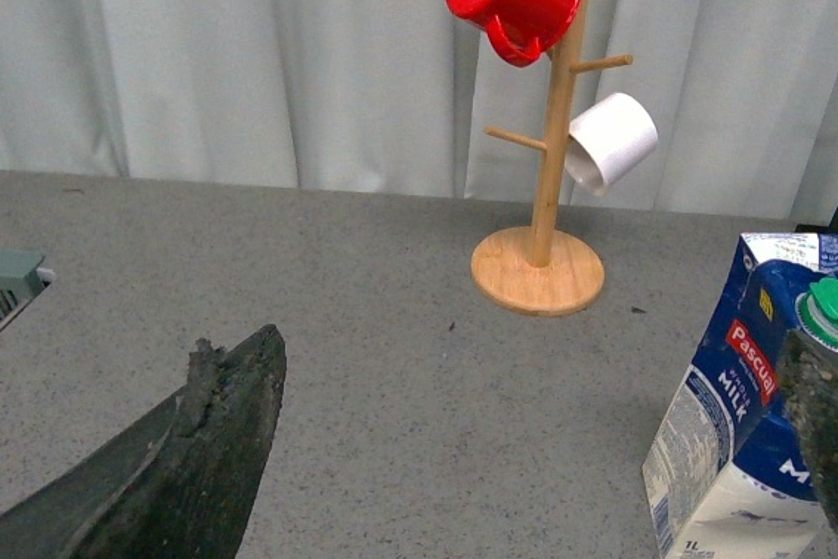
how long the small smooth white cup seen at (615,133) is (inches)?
3.4 in

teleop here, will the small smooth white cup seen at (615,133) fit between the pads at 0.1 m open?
yes

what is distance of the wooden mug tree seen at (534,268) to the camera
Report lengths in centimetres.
56.9 cm

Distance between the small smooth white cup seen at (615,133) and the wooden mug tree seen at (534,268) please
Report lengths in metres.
0.150 m

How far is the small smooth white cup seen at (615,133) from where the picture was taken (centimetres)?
49.7 cm

